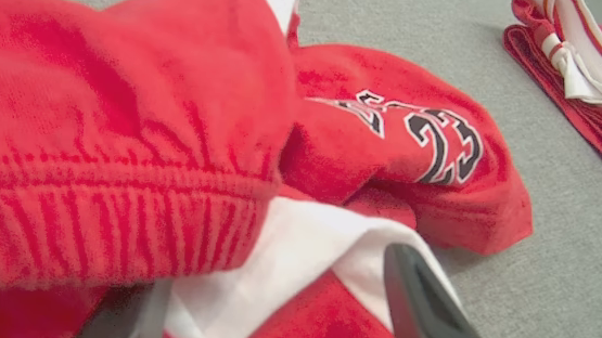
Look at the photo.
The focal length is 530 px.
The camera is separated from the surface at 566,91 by 13.7in.
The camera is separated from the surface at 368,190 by 6.2in.
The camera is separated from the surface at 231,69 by 3.9in.
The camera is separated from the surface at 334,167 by 5.1in.
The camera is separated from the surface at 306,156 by 5.1in.
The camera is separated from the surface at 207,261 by 3.3in.
